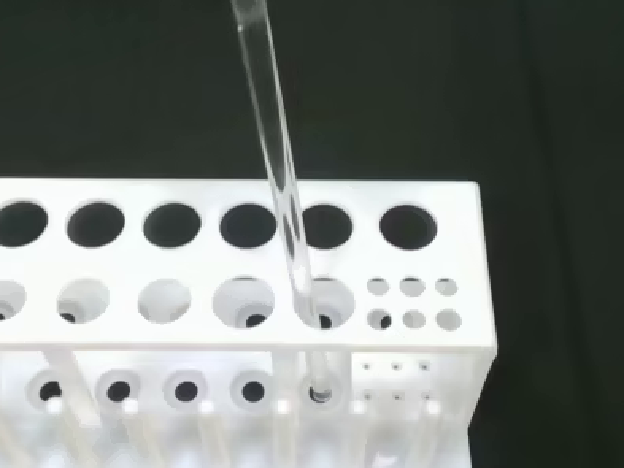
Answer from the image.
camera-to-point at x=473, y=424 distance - 413 millimetres
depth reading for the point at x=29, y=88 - 508 millimetres
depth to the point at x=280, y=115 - 254 millimetres
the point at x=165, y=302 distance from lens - 356 millimetres
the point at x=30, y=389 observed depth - 416 millimetres
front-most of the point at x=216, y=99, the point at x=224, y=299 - the point at x=224, y=299
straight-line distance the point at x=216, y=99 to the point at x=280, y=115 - 258 millimetres
